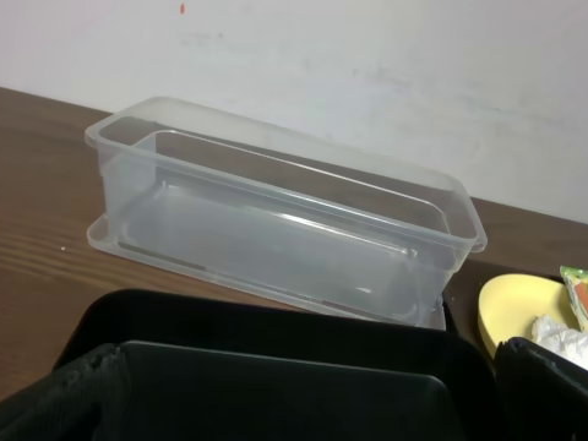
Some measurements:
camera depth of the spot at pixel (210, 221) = 33 cm
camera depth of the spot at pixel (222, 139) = 42 cm
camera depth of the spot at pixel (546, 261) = 50 cm
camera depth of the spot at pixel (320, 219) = 30 cm
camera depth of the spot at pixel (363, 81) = 54 cm
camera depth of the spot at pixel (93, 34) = 55 cm
